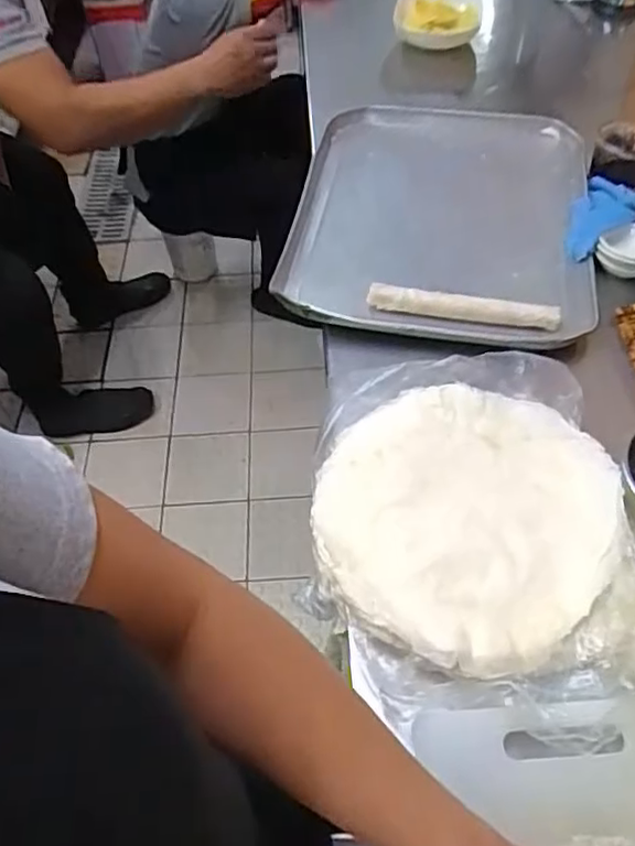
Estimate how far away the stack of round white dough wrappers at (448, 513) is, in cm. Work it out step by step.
Edges: (311, 531), (624, 531)
Physical size ≈ 26.4 cm
Size in pixels = 624 - 311 = 313 px
Focal length ≈ 670 px
Distance = focal length * physical size / size in pixels = 670 * 26.4 / 313 = 56.5 cm
